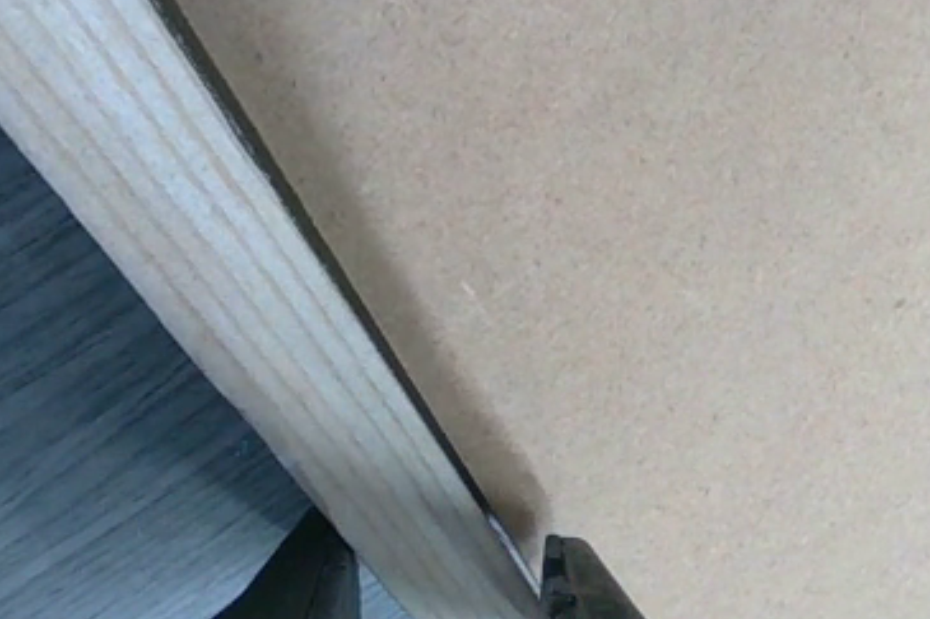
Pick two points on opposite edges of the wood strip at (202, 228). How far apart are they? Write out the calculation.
True size ≈ 1.7 cm
Edge pixels: (134, 284), (272, 171)
Size in the image = √((272 − 134)² + (284 − 171)²) = 178 px
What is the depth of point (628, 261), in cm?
13.9
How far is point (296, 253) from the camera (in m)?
0.11
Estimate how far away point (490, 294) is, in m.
0.13
